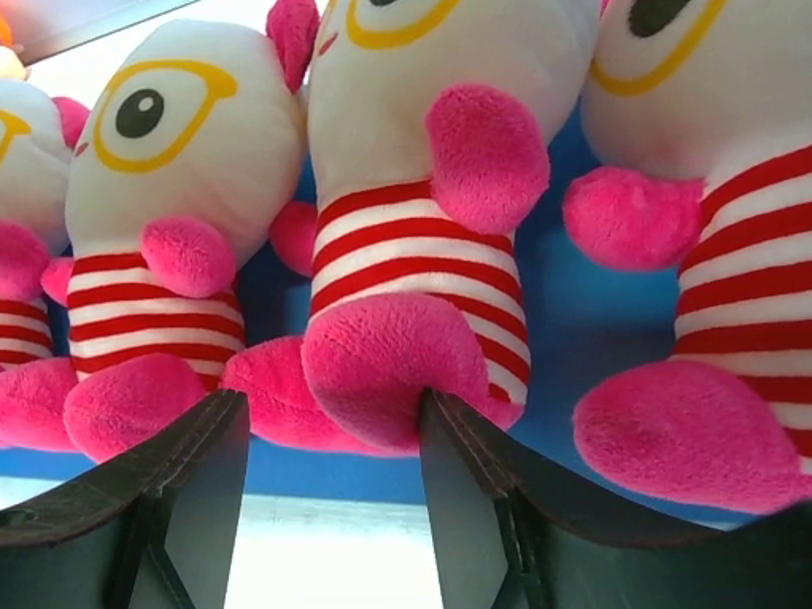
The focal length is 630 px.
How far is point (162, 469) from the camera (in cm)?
9.2
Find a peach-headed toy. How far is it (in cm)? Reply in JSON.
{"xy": [189, 156], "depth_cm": 21.3}
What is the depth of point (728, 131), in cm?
15.1
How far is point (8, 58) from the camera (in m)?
0.45
